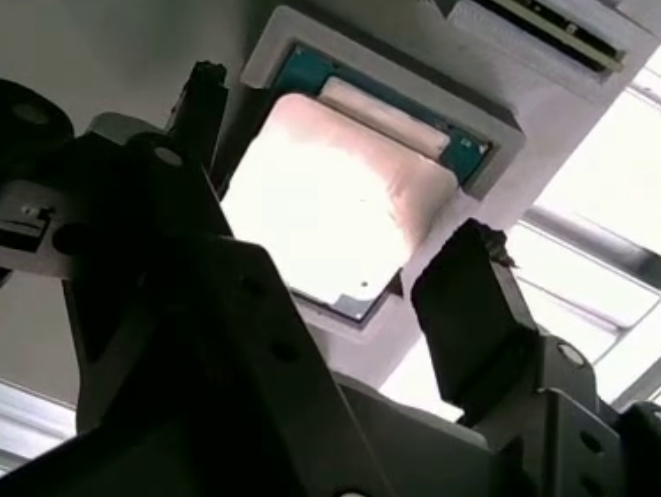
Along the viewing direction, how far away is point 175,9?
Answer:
14.1cm from the camera.
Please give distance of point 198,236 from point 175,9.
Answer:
Somewhere around 7.0cm.
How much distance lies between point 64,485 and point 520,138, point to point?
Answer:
11.4cm
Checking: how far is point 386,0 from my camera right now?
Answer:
Around 14.1cm.
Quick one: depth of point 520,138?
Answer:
Maybe 14.6cm.
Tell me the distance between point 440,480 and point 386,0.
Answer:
The distance is about 9.7cm.
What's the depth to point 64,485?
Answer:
Approximately 6.1cm.
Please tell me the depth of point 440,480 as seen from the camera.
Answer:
The camera is 8.2cm from point 440,480.
